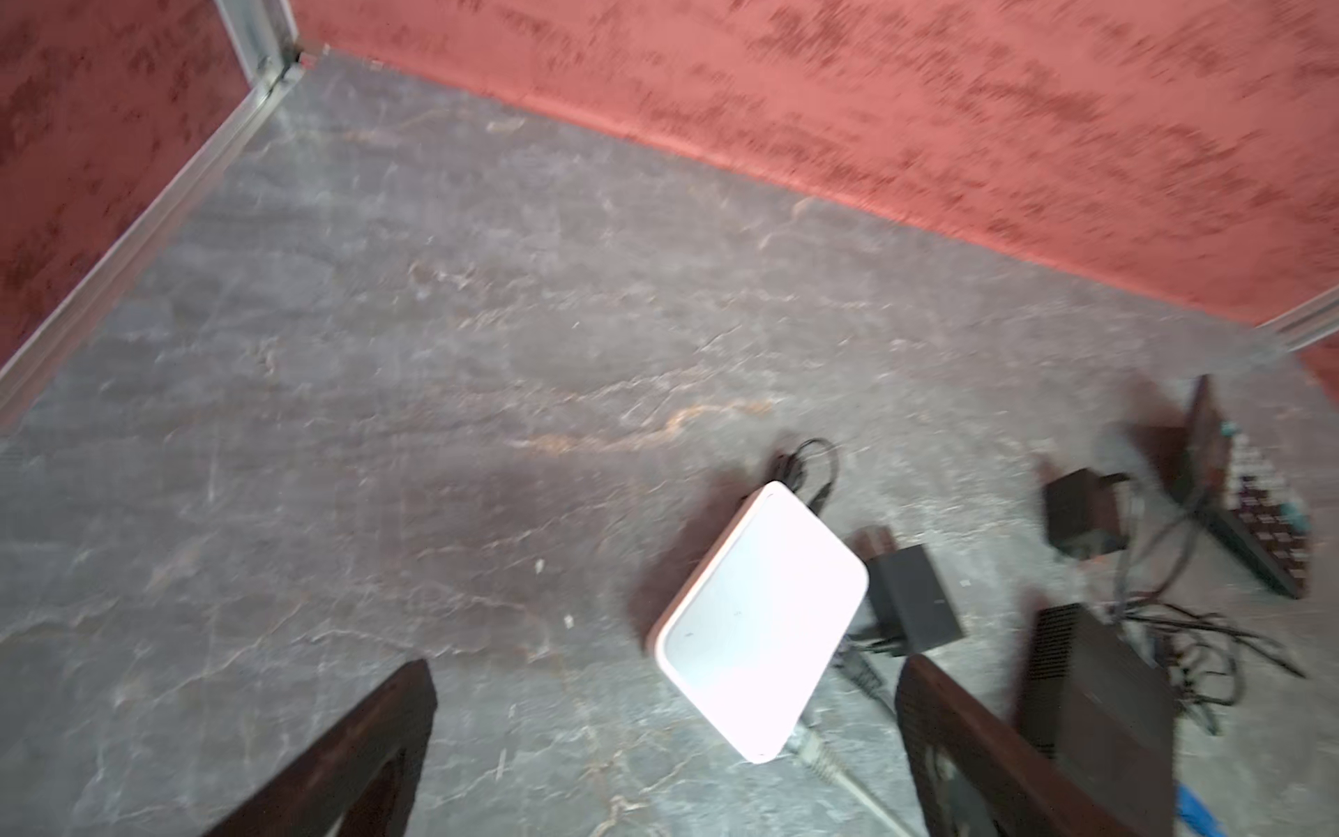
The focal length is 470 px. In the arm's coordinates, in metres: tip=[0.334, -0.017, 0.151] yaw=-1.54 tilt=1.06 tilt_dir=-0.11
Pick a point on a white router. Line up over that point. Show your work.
White router: pixel (741, 643)
Spot straight below the gripper: (579, 718)
Gap right in the picture ≈ 0.068 m
Gap up in the picture ≈ 0.027 m
Picture right, in the arm's axes = (cos(yaw), sin(yaw)) = (cos(-1.54), sin(-1.54)) = (0.031, -1.000)
Picture up, in the arm's axes = (-sin(yaw), cos(yaw)) = (1.000, 0.031)
Move = gap right × picture right + gap up × picture up = 0.068 × (0.031, -1.000) + 0.027 × (1.000, 0.031) = (0.029, -0.067) m
New position = tip + move = (0.334, -0.017) + (0.029, -0.067) = (0.363, -0.084) m
Length of the move = √(0.029² + (-0.067)²) = 0.073 m
Lined up already (within 0.02 m)? 0.073 ≥ 0.02, so no
